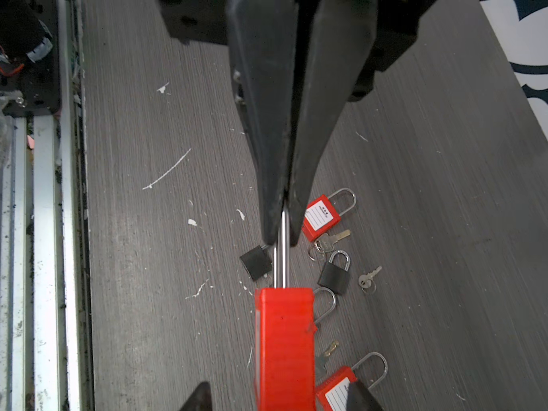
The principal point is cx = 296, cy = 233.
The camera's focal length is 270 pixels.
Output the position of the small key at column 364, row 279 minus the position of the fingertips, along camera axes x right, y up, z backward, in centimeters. (10.6, 0.3, -24.7)
